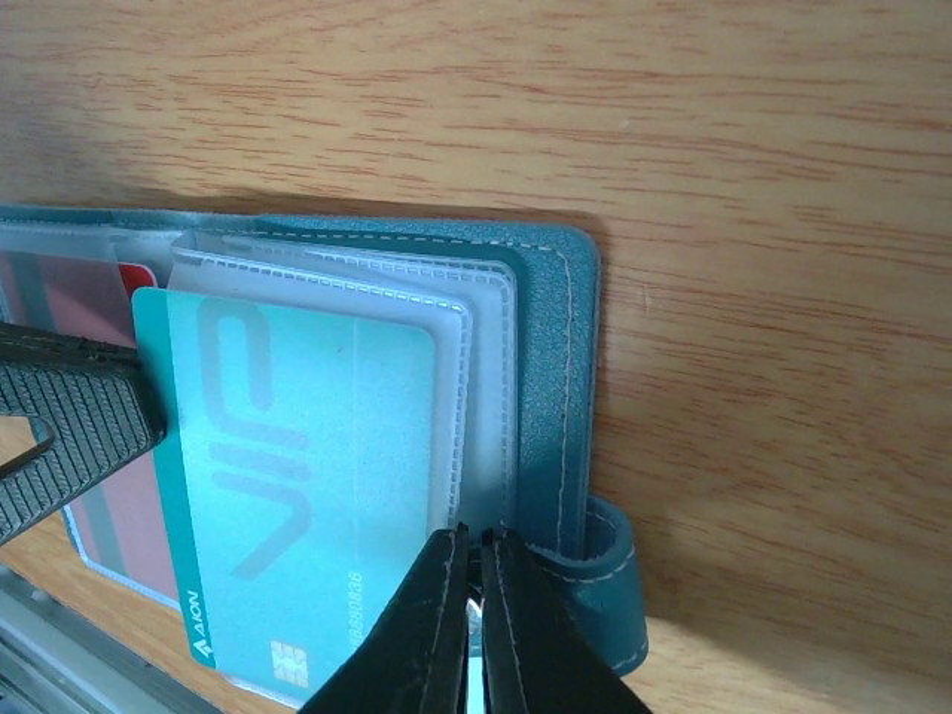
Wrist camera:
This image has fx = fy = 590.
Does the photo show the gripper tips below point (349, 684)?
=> No.
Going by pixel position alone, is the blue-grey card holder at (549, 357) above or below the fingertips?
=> In the image, the blue-grey card holder at (549, 357) is above the fingertips.
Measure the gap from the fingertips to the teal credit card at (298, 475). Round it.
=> Approximately 3 centimeters.
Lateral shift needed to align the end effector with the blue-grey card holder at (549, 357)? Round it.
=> Estimate: 1 centimeter right.
